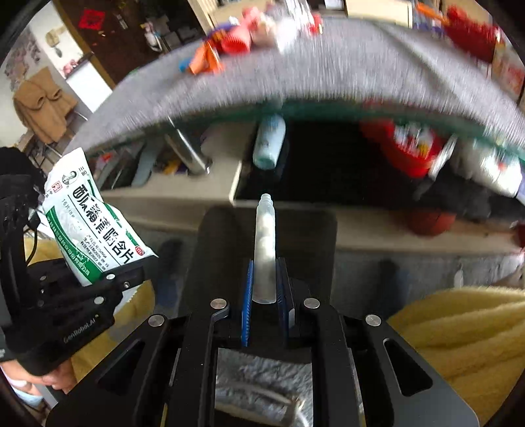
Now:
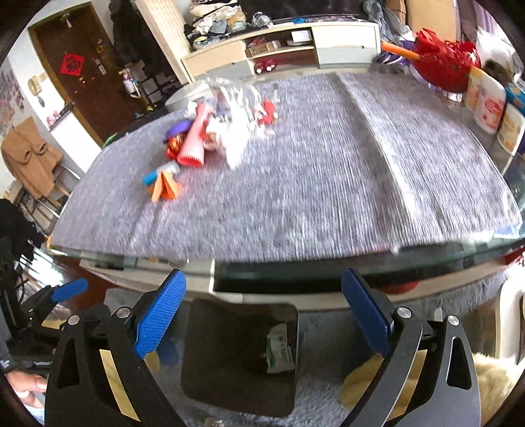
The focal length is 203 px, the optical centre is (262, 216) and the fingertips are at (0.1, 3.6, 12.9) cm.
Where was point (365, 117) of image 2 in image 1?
[405, 40]
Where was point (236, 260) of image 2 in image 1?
[293, 95]
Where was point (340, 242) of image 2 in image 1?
[403, 92]
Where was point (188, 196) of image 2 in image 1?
[231, 68]
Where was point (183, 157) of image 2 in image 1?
[228, 41]
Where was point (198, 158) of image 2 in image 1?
[244, 41]
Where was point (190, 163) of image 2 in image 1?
[235, 49]
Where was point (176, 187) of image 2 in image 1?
[219, 61]
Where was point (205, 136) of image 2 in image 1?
[253, 29]
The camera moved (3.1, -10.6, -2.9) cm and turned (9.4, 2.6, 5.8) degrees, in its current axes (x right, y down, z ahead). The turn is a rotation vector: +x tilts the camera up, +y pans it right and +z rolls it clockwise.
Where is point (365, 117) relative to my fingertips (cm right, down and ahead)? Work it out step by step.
Match in image 1: (405, 40)
Lens distortion: too large to triangulate
Depth by eye ≈ 22.3 cm
Right of the camera ≈ 14.0 cm
Down from the camera ≈ -13.4 cm
From the fingertips = (right, down, depth) - fingertips = (14.0, -13.4, 22.3) - (0.1, 3.6, 12.9) = (13.9, -17.0, 9.4) cm
Is that point where the fingertips would close? no
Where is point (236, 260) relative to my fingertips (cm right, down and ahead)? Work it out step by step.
Match in image 1: (293, 95)
Lens distortion: too large to triangulate
Depth by eye ≈ 17.0 cm
Right of the camera = (x - centre x) × depth / focal length = (236 - 262) × 17.0 / 203 = -2.2 cm
Down from the camera = (y - centre y) × depth / focal length = (260 - 216) × 17.0 / 203 = 3.7 cm
From the fingertips = (right, down, depth) - fingertips = (-2.2, 3.7, 17.0) - (0.1, 3.6, 12.9) = (-2.3, 0.1, 4.1) cm
Is that point where the fingertips would close? no
